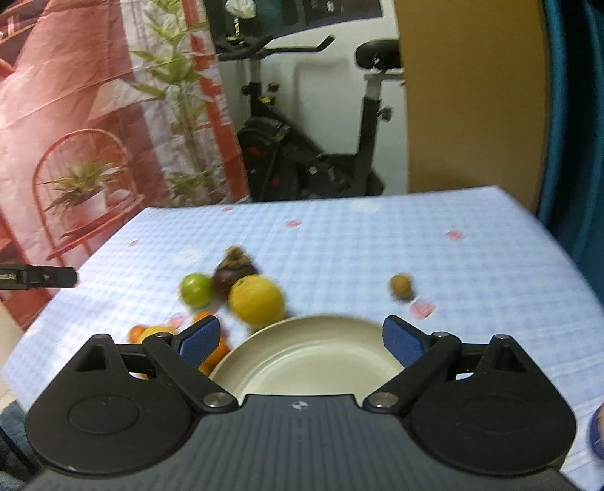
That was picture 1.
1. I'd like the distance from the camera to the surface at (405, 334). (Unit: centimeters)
The surface at (405, 334) appears at a camera distance of 10.4 centimeters.
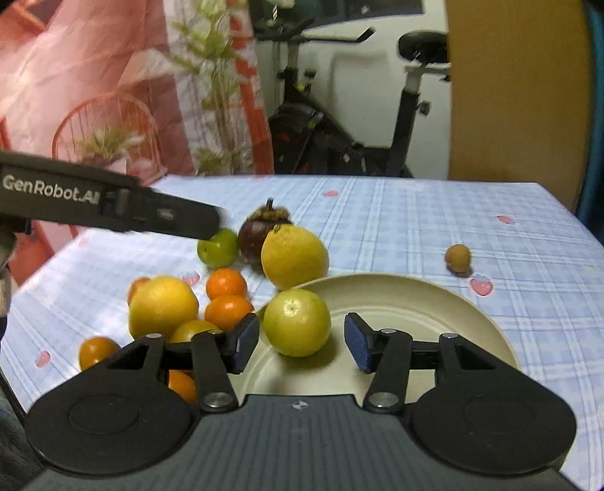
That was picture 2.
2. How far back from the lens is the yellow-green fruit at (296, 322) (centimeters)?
In camera coordinates, the yellow-green fruit at (296, 322) has a depth of 16.0 centimeters.
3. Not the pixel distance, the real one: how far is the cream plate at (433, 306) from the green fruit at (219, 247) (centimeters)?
Between the cream plate at (433, 306) and the green fruit at (219, 247), the distance is 19.7 centimeters.
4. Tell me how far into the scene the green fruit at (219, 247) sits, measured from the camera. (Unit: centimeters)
The green fruit at (219, 247) has a depth from the camera of 26.6 centimeters.
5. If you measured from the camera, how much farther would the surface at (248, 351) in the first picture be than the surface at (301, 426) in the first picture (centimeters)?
Compared with the surface at (301, 426) in the first picture, the surface at (248, 351) in the first picture is farther from the lens by 19.7 centimeters.
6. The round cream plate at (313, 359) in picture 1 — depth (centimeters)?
The scene depth at the round cream plate at (313, 359) in picture 1 is 24.5 centimeters.
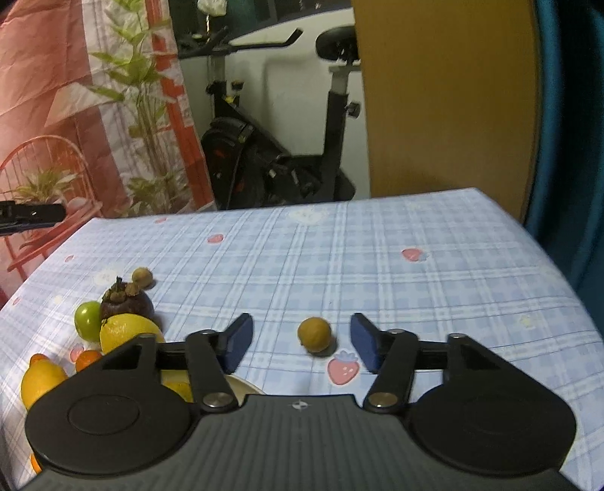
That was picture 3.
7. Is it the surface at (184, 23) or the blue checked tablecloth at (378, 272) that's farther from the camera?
Measured from the camera, the farther of the surface at (184, 23) and the blue checked tablecloth at (378, 272) is the surface at (184, 23).
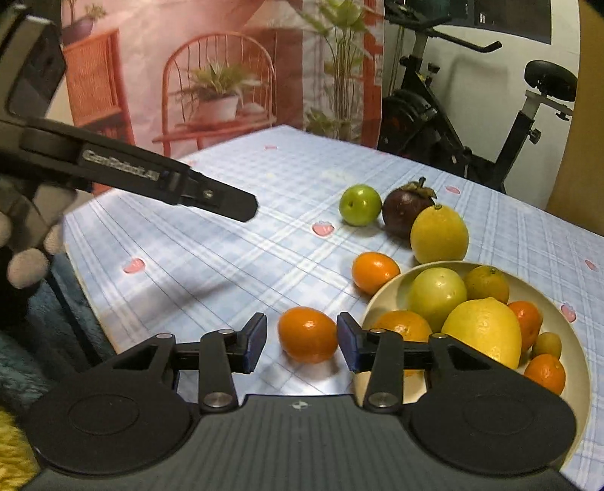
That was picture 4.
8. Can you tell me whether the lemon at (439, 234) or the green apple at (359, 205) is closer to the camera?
When the lemon at (439, 234) and the green apple at (359, 205) are compared by distance to the camera, the closer is the lemon.
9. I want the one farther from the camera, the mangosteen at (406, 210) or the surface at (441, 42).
Of the mangosteen at (406, 210) and the surface at (441, 42), the one farther from the camera is the surface at (441, 42).
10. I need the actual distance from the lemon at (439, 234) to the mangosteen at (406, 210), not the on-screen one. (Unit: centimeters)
Going straight from the lemon at (439, 234) to the mangosteen at (406, 210) covers 5.2 centimeters.
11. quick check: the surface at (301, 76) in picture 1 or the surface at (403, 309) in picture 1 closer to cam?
Of the two, the surface at (301, 76) in picture 1 and the surface at (403, 309) in picture 1, the one nearest the camera is the surface at (403, 309) in picture 1.
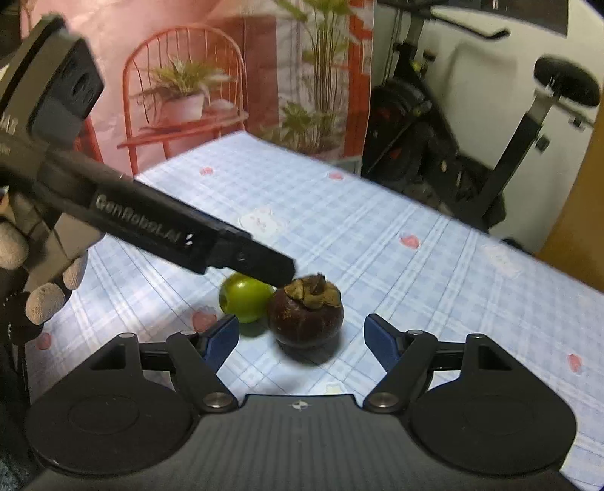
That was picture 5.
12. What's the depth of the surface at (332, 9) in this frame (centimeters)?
The scene depth at the surface at (332, 9) is 69.0 centimeters.
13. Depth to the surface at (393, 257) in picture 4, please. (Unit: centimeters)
The surface at (393, 257) in picture 4 appears at a camera distance of 25.0 centimeters.
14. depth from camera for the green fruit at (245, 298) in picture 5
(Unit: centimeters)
The green fruit at (245, 298) in picture 5 is at a depth of 20.0 centimeters.
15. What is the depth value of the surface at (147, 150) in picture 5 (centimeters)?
The distance between the camera and the surface at (147, 150) in picture 5 comes out to 77.6 centimeters.
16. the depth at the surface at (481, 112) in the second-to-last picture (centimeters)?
Seen from the camera, the surface at (481, 112) in the second-to-last picture lies at a depth of 97.7 centimeters.
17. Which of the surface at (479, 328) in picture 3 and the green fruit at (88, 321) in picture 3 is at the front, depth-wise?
Of the two, the surface at (479, 328) in picture 3 and the green fruit at (88, 321) in picture 3, the one nearest the camera is the surface at (479, 328) in picture 3.
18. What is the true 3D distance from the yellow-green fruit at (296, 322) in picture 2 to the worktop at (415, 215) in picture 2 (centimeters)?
The distance of the yellow-green fruit at (296, 322) in picture 2 from the worktop at (415, 215) in picture 2 is about 24.5 centimeters.
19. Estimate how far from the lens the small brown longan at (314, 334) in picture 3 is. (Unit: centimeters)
The small brown longan at (314, 334) in picture 3 appears at a camera distance of 20.1 centimeters.
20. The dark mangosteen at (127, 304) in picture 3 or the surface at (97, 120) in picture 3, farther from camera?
Of the two, the dark mangosteen at (127, 304) in picture 3 and the surface at (97, 120) in picture 3, the farther is the surface at (97, 120) in picture 3.
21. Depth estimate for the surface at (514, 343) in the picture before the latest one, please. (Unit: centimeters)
The surface at (514, 343) in the picture before the latest one sits 11.0 centimeters from the camera.
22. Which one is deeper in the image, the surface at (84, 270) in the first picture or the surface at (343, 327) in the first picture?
Of the surface at (343, 327) in the first picture and the surface at (84, 270) in the first picture, the one sitting further away is the surface at (84, 270) in the first picture.
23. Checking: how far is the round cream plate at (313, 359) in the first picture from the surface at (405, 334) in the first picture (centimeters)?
The distance of the round cream plate at (313, 359) in the first picture from the surface at (405, 334) in the first picture is about 16.0 centimeters.
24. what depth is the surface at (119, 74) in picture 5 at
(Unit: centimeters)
The scene depth at the surface at (119, 74) in picture 5 is 57.7 centimeters.
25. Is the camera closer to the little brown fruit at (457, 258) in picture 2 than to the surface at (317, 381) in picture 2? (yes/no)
No
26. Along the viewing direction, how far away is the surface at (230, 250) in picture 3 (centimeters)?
The scene depth at the surface at (230, 250) in picture 3 is 35.2 centimeters.
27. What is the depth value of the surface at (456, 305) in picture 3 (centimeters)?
The depth of the surface at (456, 305) in picture 3 is 21.8 centimeters.
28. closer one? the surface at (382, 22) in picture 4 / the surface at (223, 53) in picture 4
Comparing the surface at (382, 22) in picture 4 and the surface at (223, 53) in picture 4, the smaller distance from the camera belongs to the surface at (223, 53) in picture 4.
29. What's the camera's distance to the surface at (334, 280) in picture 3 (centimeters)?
From where the picture was taken, the surface at (334, 280) in picture 3 is about 27.7 centimeters away.
